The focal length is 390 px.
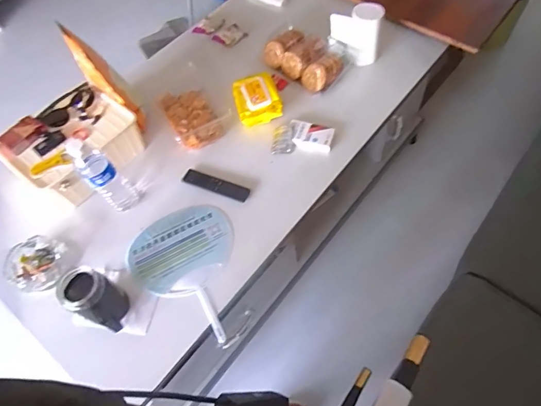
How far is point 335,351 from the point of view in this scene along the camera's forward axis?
1.165 m

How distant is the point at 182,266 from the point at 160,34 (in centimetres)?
141.4

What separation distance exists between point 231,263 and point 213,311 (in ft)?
0.338

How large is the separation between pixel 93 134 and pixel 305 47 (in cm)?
56.9

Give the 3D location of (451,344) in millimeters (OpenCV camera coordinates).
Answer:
(408, 318, 851)

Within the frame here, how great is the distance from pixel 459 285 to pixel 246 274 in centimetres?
51.9

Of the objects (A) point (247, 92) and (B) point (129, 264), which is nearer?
(B) point (129, 264)

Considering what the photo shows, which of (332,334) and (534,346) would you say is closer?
(534,346)

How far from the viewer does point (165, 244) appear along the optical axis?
2.865ft

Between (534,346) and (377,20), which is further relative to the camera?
(377,20)

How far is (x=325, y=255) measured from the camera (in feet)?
4.335

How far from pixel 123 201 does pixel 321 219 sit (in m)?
0.575

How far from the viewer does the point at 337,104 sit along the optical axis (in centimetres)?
99.7

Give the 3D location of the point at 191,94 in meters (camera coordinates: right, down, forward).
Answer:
(-0.208, -0.289, 1.066)

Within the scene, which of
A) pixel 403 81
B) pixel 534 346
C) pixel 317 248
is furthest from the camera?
pixel 317 248

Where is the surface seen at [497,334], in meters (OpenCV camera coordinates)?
(0.498, 0.287, 0.819)

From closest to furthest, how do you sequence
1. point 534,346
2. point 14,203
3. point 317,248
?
point 534,346 < point 14,203 < point 317,248

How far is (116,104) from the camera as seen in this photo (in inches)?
37.42

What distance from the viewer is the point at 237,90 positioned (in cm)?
103.3

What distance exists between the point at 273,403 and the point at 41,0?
2.452m

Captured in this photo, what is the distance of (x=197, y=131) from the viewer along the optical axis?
3.052 feet

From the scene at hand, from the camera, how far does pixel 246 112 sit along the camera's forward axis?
98.5 cm

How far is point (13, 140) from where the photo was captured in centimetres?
90.2
